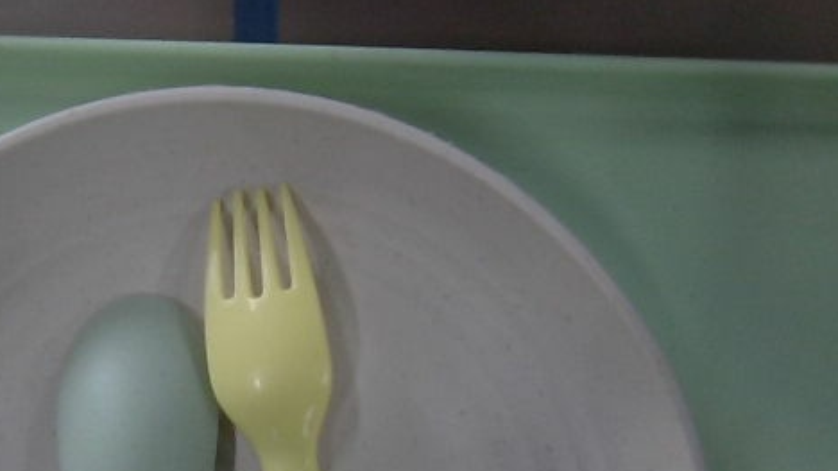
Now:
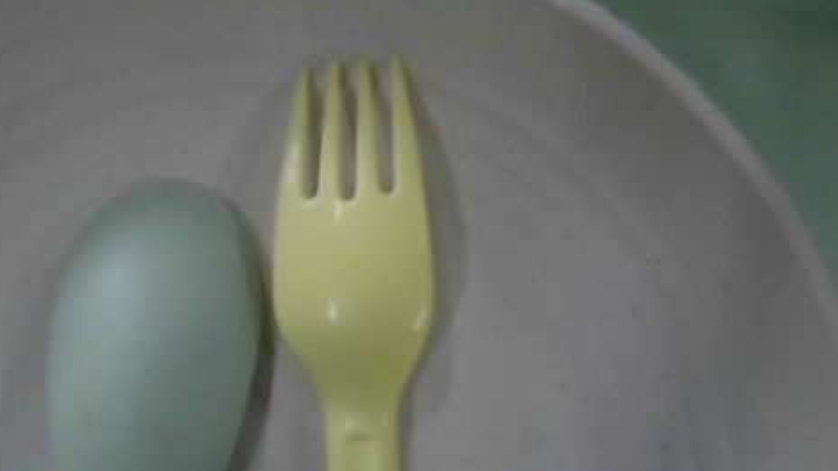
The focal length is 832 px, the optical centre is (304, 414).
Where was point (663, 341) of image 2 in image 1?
[532, 367]
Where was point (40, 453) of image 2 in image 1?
out of view
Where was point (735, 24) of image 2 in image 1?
[552, 116]
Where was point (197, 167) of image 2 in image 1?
[154, 282]
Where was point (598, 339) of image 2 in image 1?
[484, 372]
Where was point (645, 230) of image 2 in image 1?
[502, 285]
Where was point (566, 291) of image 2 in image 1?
[453, 338]
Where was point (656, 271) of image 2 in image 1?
[516, 314]
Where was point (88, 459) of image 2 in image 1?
out of view
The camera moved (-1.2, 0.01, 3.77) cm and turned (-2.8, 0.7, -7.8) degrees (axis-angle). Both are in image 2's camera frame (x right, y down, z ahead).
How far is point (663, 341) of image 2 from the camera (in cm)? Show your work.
Same point in image 1: (532, 367)
Lens distortion: small
Corrected for the turn = (532, 367) rotated by (2.8, -0.7, 7.8) degrees = (529, 357)
Disparity in x = 529 - 663 = -134 px
Pixels from centre = 529 - 304 = 225 px
Depth = (focal length * move right - pixels from centre * move ahead) / disparity = (832 * (-1.2) - 225 * 3.77) / (-134) = (-998.4 - 848.25) / (-134) = -1846.65 / (-134) = 13.8 cm
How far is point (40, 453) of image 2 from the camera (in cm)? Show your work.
Same point in image 1: out of view, so can't triangulate
Depth ≈ 15.0 cm
